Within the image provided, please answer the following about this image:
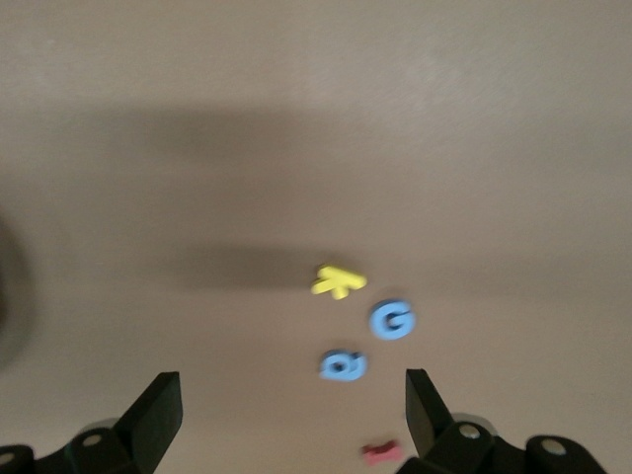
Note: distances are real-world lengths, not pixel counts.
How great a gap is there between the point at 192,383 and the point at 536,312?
28.4 cm

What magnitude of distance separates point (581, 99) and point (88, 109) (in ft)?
1.054

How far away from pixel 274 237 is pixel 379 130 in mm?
104

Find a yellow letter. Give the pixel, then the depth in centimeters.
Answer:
(336, 281), 28.0 centimeters

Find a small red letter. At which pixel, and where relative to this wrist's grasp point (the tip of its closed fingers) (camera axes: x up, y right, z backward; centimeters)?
(380, 452), offset (-13.0, 6.6, -17.2)

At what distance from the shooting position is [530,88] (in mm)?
243

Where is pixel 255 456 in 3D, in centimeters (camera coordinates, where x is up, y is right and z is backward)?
(-19.8, -5.7, -34.4)

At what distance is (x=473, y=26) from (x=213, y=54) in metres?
0.161

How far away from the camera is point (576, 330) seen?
0.300 m

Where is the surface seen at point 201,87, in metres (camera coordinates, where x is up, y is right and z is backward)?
(0.097, -0.075, -0.244)

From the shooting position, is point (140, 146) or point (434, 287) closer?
point (140, 146)

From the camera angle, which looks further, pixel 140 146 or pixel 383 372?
pixel 383 372

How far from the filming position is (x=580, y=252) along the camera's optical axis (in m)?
0.279

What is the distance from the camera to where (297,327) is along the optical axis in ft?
0.987

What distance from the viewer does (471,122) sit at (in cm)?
25.0

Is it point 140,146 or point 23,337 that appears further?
point 23,337

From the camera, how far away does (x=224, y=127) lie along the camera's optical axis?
25.3 cm

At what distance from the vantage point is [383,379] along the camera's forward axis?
1.038 feet

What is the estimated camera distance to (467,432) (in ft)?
0.336
